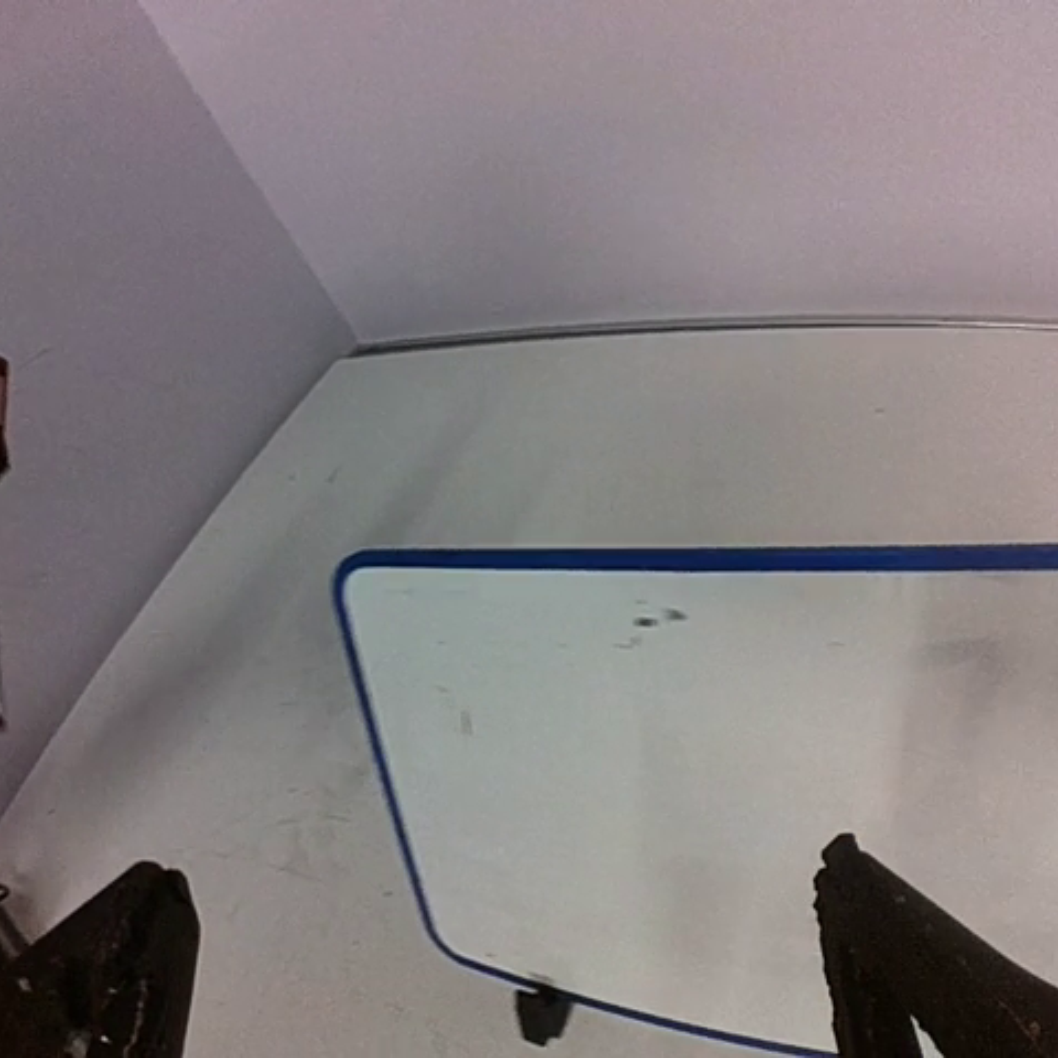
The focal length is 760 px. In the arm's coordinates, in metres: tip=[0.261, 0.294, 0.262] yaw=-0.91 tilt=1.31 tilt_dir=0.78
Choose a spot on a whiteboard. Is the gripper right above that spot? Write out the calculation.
Whiteboard: pixel (629, 743)
Going straight down, the gripper lands: below the picture
Gap right in the picture: about -0.009 m
Gap up in the picture: about 0.094 m
Picture right, in the arm's axes = (cos(yaw), sin(yaw)) = (cos(-0.91), sin(-0.91)) = (0.614, -0.790)
Picture up, in the arm's axes = (-sin(yaw), cos(yaw)) = (0.790, 0.614)
Move = gap right * picture right + gap up * picture up = -0.009 * (0.614, -0.790) + 0.094 * (0.790, 0.614) = (0.069, 0.065) m
Goal = tip + move = (0.261, 0.294) + (0.069, 0.065) = (0.330, 0.359) m
Length of the move = sqrt(0.069^2 + 0.065^2) = 0.095 m
Lined up (within 0.02 m)? 0.095 >= 0.02, so no
